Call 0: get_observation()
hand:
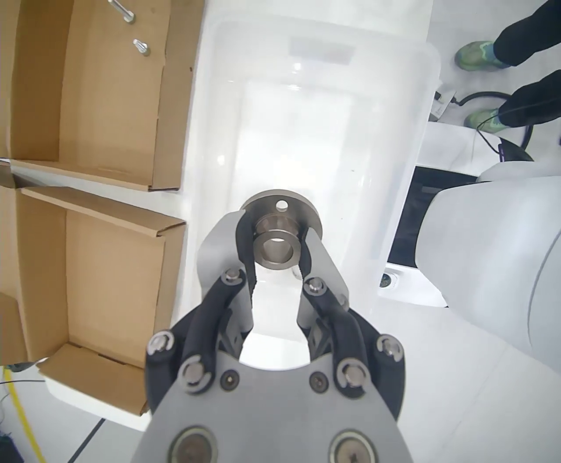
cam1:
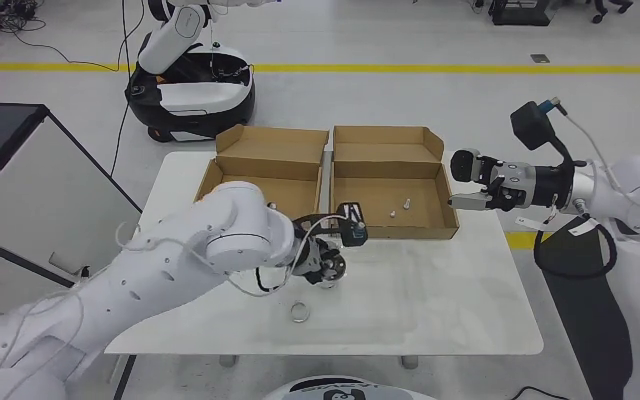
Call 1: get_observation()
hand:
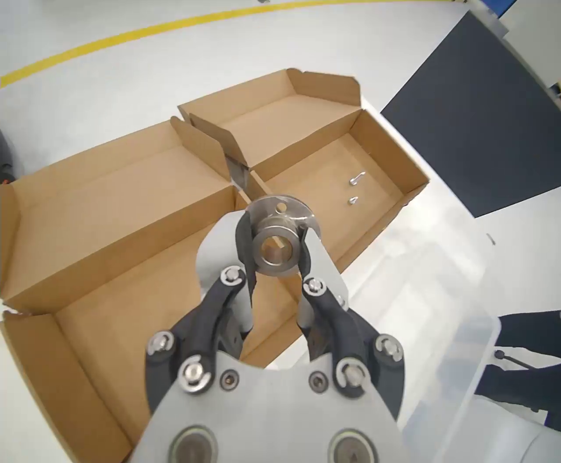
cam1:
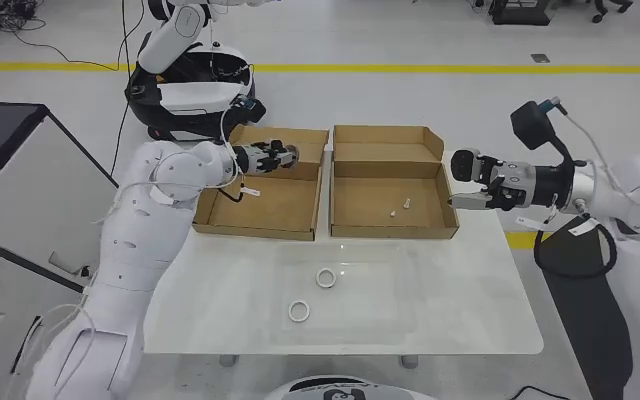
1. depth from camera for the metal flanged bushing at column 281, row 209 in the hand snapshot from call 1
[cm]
The depth of the metal flanged bushing at column 281, row 209 in the hand snapshot from call 1 is 13.4 centimetres.
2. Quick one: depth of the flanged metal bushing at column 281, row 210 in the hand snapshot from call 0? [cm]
The range from the camera to the flanged metal bushing at column 281, row 210 in the hand snapshot from call 0 is 12.4 centimetres.
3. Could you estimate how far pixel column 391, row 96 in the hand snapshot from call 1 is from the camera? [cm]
By my estimate, pixel column 391, row 96 in the hand snapshot from call 1 is 194.4 centimetres from the camera.
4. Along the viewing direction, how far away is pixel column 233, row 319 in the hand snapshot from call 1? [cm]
The distance between the lens and pixel column 233, row 319 in the hand snapshot from call 1 is 8.5 centimetres.
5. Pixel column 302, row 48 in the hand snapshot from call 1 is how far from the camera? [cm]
From where the picture was taken, pixel column 302, row 48 in the hand snapshot from call 1 is about 178.9 centimetres away.
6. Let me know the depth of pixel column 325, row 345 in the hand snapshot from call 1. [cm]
The z-distance from the camera to pixel column 325, row 345 in the hand snapshot from call 1 is 7.5 centimetres.
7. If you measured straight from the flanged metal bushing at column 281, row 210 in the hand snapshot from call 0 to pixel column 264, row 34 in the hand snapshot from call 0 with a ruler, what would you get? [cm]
The distance from the flanged metal bushing at column 281, row 210 in the hand snapshot from call 0 to pixel column 264, row 34 in the hand snapshot from call 0 is 26.4 centimetres.
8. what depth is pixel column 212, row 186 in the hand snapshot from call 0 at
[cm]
The range from the camera to pixel column 212, row 186 in the hand snapshot from call 0 is 29.2 centimetres.
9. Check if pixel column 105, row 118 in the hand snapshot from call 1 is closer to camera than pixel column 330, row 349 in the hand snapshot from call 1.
No.
